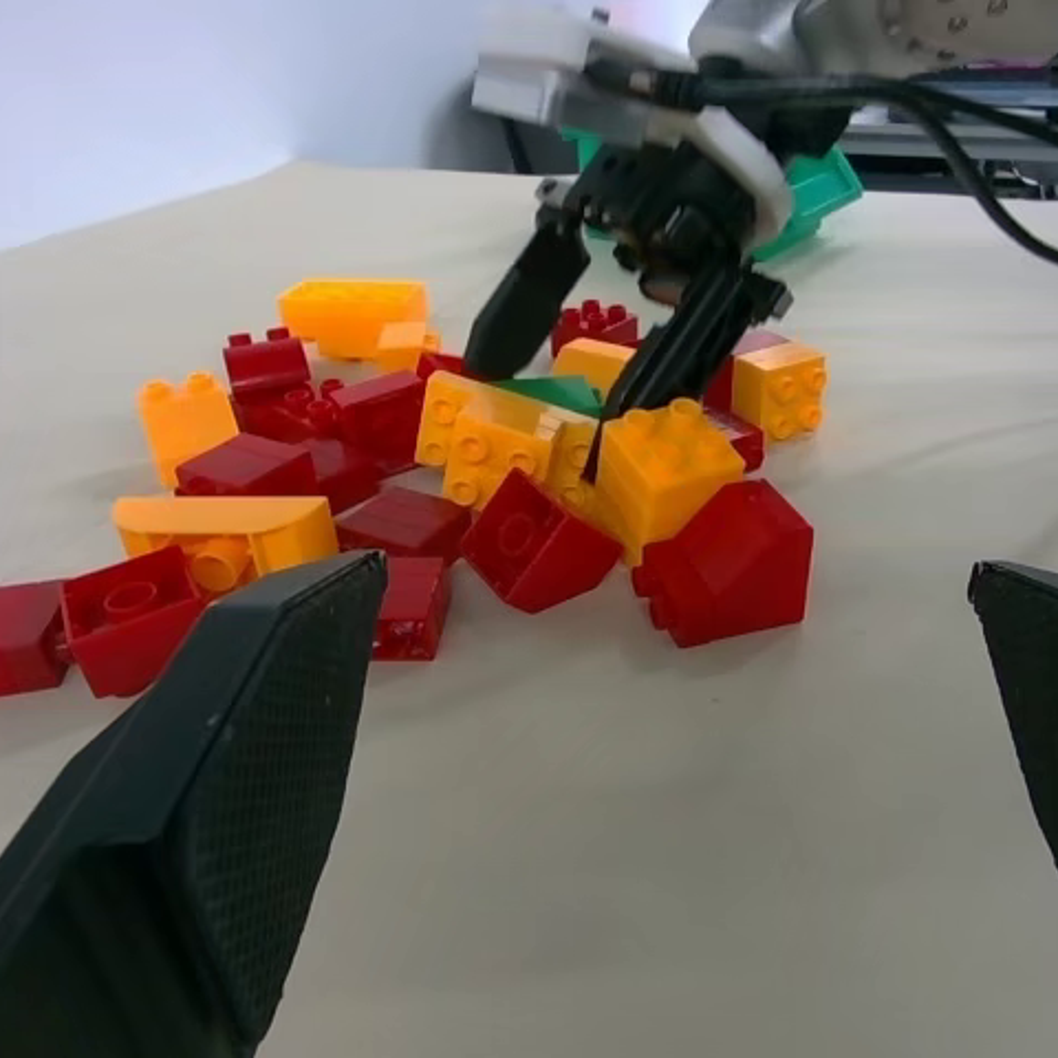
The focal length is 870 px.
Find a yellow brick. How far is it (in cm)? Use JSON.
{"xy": [779, 384], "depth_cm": 33.1}
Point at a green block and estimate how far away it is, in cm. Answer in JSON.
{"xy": [827, 186], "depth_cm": 52.5}
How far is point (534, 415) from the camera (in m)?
0.276
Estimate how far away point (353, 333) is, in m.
0.419
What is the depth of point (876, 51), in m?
0.279
